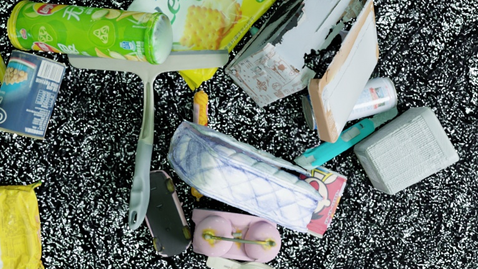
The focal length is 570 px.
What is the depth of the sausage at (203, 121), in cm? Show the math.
Opposite edges: (201, 89), (199, 199)
Actual span ≈ 16.2 cm
Span in pixels = √((201 - 199)² + (199 - 89)²) = 110 px
Distance from the camera = focal length × actual span / span in pixels = 570 × 16.2 / 110 = 83.9 cm
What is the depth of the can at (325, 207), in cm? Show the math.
Opposite edges: (320, 166), (320, 237)
Actual span ≈ 10.4 cm
Span in pixels = 237 - 166 = 71 px
Distance from the camera = focal length × actual span / span in pixels = 570 × 10.4 / 71 = 83.5 cm
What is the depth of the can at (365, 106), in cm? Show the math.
Opposite edges: (303, 114), (396, 91)
Actual span ≈ 14.4 cm
Span in pixels = √((396 - 303)² + (114 - 91)²) = 96 px
Distance from the camera = focal length × actual span / span in pixels = 570 × 14.4 / 96 = 85.5 cm
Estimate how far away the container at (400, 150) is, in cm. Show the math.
Opposite edges: (366, 174), (444, 129)
Actual span ≈ 13.3 cm
Span in pixels = √((444 - 366)² + (174 - 129)²) = 90 px
Distance from the camera = focal length × actual span / span in pixels = 570 × 13.3 / 90 = 84.2 cm
